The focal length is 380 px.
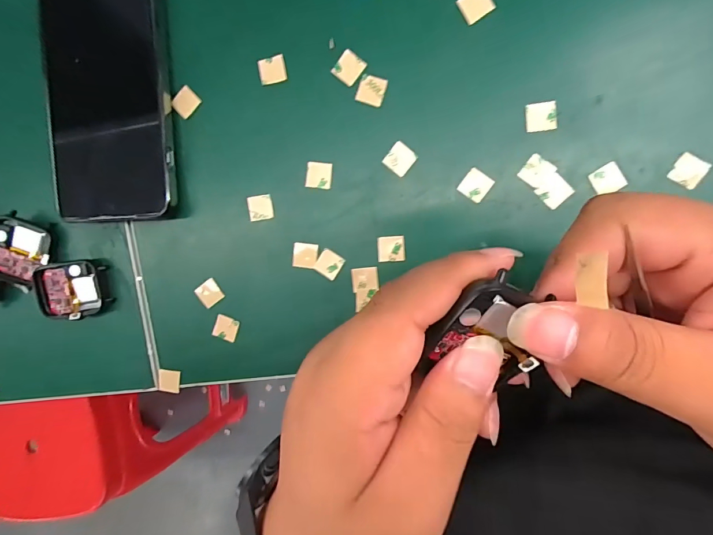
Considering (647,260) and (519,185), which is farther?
(519,185)

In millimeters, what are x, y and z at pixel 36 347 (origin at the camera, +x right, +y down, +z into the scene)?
(-273, 68, 323)

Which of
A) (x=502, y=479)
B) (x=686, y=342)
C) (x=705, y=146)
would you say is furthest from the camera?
(x=502, y=479)

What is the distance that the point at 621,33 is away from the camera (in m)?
0.205

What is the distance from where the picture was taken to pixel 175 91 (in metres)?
0.241

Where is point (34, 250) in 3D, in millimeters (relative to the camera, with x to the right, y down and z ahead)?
(-219, -12, 257)

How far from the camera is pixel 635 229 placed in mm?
116

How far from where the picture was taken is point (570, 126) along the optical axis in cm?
21.2

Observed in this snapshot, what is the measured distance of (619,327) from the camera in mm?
111

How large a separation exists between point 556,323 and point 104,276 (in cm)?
26.9

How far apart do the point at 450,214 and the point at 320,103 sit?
10.4cm

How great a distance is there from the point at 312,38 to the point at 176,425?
45.90 inches

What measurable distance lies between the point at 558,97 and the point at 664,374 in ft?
0.545

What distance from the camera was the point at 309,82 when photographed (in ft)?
0.751

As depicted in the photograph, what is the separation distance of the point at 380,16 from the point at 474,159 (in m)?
0.098

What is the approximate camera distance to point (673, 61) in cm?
20.3

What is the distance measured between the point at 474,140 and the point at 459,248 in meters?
0.063

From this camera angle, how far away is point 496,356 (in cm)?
12.5

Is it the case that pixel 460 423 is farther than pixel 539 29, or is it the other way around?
pixel 539 29

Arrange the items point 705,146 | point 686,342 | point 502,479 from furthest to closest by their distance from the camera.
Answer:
point 502,479 → point 705,146 → point 686,342

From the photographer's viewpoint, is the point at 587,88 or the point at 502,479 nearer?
the point at 587,88

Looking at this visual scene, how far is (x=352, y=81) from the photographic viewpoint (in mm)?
225

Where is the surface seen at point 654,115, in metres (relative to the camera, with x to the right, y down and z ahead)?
(0.164, -0.083, 0.207)
